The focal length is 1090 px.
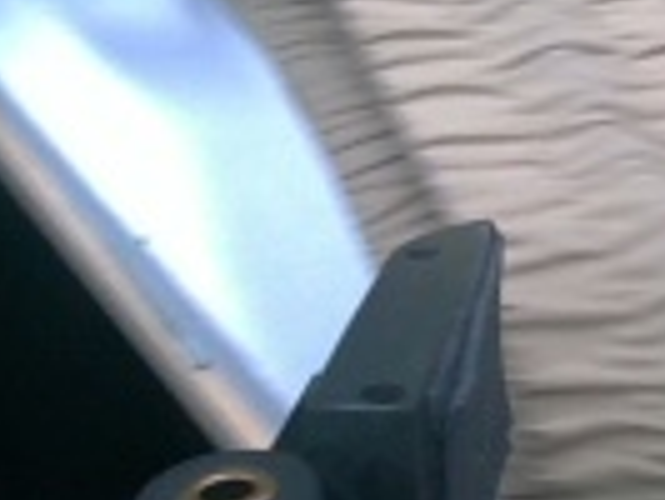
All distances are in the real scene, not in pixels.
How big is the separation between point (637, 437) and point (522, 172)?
0.048m

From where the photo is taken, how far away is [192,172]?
0.215 metres

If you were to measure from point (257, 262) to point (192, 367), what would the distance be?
2.3 cm

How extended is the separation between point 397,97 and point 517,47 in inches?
0.86

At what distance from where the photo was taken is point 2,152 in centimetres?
23.4

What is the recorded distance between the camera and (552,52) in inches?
6.93

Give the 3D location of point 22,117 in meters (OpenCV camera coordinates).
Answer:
(-0.057, -0.025, 0.233)

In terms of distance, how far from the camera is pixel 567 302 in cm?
13.8

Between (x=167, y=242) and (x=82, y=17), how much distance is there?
74mm

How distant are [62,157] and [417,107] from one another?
0.263 feet

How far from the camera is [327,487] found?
7.3cm

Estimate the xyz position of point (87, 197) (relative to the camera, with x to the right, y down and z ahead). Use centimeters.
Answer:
(-4.2, -0.9, 21.5)

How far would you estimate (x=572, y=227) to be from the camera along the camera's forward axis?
5.79 inches

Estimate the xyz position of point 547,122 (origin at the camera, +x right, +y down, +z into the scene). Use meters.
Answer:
(0.033, -0.020, 0.165)

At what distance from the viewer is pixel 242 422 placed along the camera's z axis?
17.5cm

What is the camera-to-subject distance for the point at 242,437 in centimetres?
17.4

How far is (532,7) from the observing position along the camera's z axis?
184 millimetres
